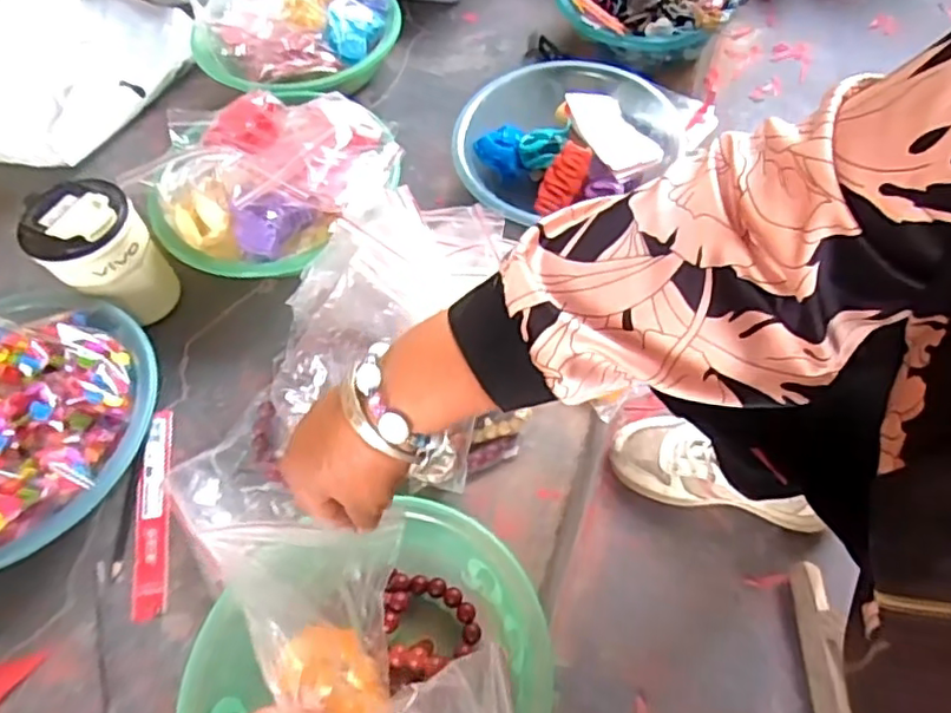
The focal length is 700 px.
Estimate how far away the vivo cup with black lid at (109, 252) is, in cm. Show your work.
Endpoints: (32, 197), (175, 308)
True size ≈ 16.6 cm
Size in the image = √((175 − 32)² + (308 − 197)²) = 181 px
Distance = focal length × true size / size in the image = 700 × 16.6 / 181 = 64.2 cm
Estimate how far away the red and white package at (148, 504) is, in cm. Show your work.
Endpoints: (159, 413), (147, 622)
True size ≈ 17.5 cm
Size in the image = √((159 − 147)² + (622 − 413)²) = 209 px
Distance = focal length × true size / size in the image = 700 × 17.5 / 209 = 58.6 cm
